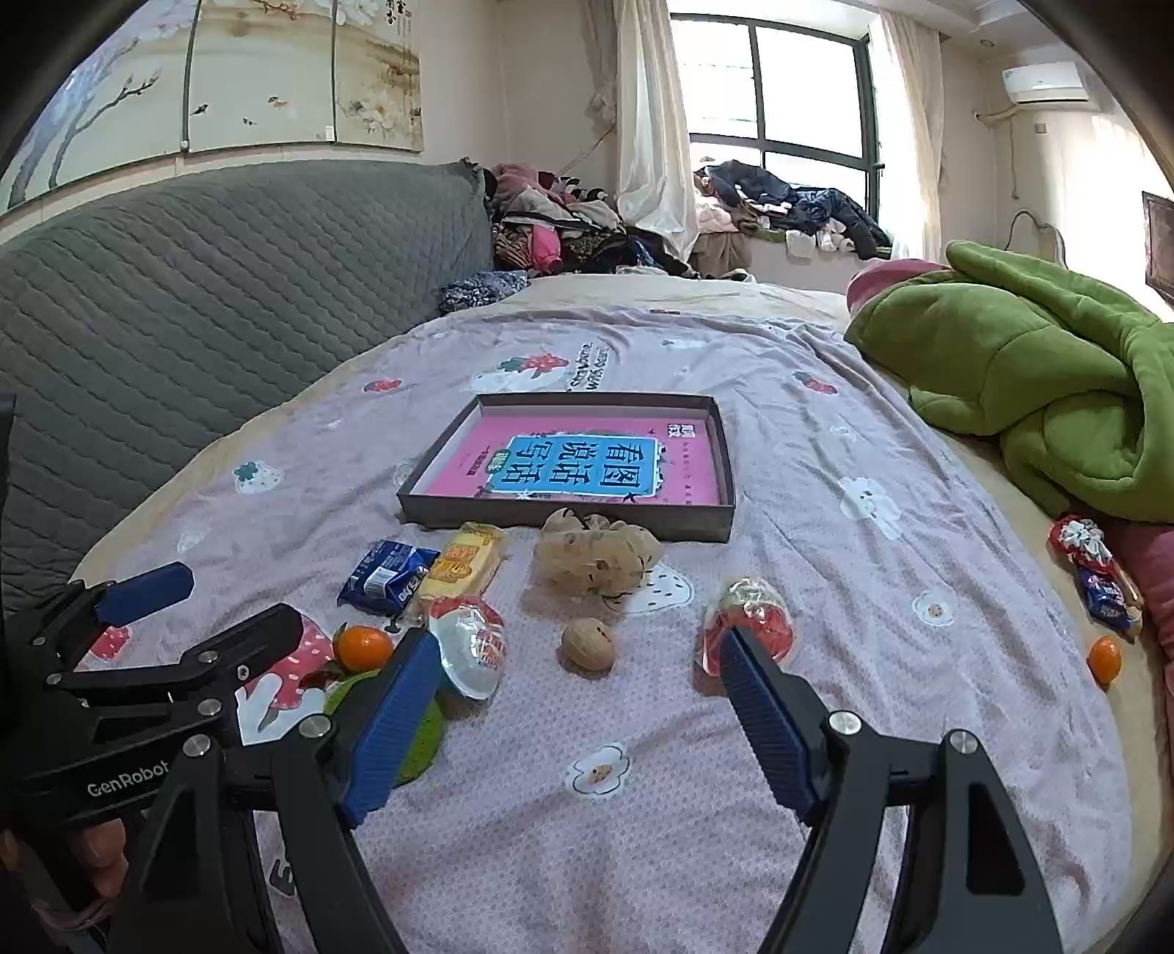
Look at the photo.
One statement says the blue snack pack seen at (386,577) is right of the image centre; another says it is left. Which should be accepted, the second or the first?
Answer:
the second
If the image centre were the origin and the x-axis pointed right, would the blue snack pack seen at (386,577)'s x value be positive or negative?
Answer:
negative
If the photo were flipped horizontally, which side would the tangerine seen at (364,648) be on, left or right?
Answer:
right
